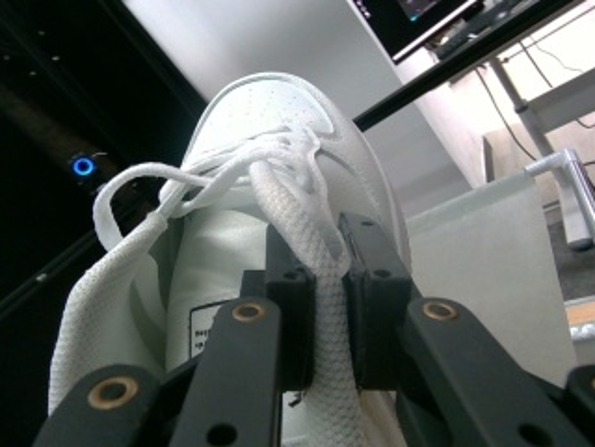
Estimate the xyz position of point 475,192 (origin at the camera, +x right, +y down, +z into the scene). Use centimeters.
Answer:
(15.7, -2.7, 36.2)

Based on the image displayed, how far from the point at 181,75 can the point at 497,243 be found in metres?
1.52

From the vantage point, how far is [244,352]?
0.06 meters

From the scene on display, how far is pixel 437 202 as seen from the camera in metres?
1.75

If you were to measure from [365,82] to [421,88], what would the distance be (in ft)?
2.06

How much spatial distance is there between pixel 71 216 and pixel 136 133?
1.419 feet

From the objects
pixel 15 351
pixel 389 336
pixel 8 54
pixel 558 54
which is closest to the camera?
pixel 389 336

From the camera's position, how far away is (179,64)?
1.70 meters

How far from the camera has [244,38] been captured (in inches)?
62.24

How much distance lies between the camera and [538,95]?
1495mm

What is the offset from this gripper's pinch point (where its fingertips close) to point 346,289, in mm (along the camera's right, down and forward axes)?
(5, 7, -28)

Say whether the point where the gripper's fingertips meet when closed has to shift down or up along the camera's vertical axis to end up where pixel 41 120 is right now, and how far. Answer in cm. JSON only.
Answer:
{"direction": "up", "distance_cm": 35.9}

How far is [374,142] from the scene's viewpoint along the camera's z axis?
66.65 inches

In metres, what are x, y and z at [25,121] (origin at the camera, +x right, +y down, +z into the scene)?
(-0.903, -0.336, 1.302)

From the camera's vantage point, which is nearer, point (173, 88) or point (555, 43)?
point (173, 88)

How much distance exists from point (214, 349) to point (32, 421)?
4.369 ft

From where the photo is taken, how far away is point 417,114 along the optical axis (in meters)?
1.58

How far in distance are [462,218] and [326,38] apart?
134.2 cm

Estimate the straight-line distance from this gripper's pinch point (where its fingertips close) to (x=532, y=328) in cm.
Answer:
17.5

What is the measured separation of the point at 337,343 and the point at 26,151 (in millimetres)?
1514

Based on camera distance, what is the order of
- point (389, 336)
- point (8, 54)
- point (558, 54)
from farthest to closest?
point (558, 54) → point (8, 54) → point (389, 336)

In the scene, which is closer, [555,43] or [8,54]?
[8,54]

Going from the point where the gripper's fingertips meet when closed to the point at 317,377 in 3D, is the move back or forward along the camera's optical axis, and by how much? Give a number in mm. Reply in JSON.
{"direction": "back", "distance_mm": 33}

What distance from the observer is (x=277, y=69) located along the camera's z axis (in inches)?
63.51

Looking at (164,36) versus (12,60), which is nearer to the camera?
(12,60)

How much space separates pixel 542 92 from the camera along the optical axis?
1.52 metres

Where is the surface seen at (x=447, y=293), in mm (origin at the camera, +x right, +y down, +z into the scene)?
(107, 50, 291)
